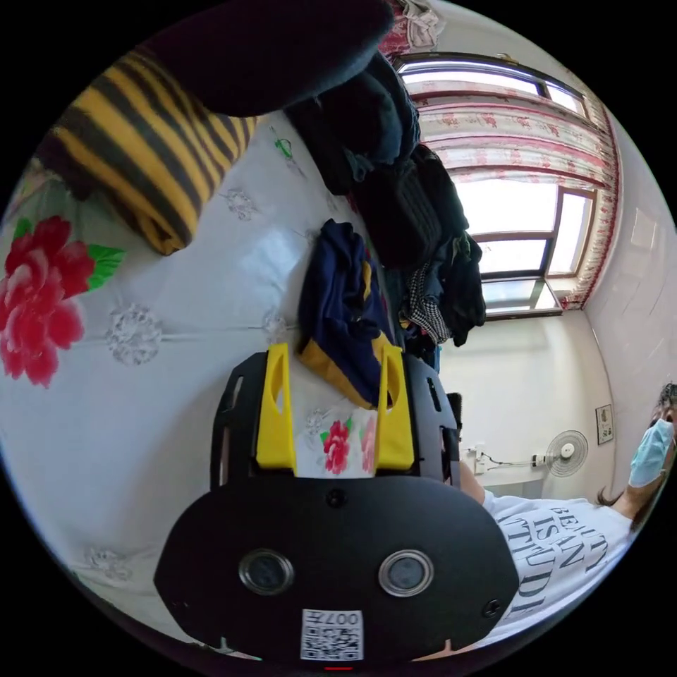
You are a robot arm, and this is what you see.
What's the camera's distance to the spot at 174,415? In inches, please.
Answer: about 3.2 inches
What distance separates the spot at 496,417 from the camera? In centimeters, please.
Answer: about 173.8 centimeters
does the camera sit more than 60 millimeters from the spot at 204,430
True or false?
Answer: true
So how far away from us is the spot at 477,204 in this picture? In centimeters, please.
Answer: about 150.6 centimeters
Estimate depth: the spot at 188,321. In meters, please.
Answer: about 0.098 meters
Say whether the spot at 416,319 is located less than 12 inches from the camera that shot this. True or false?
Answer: false
